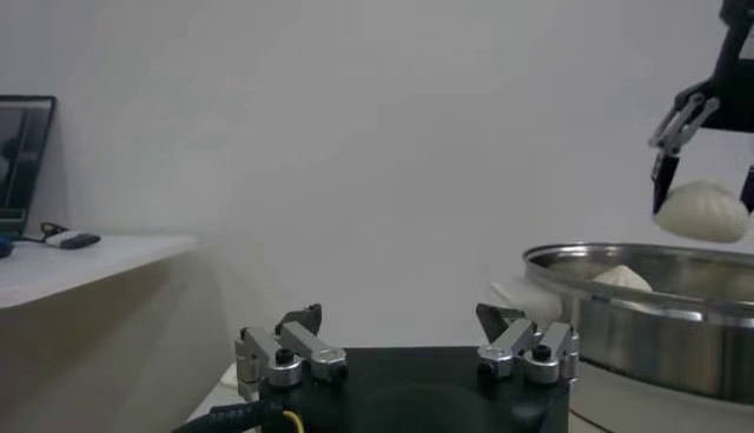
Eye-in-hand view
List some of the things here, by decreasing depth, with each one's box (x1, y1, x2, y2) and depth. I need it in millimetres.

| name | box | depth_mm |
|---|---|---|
| black monitor | [0, 95, 57, 237] | 638 |
| metal steamer pot | [523, 244, 754, 405] | 277 |

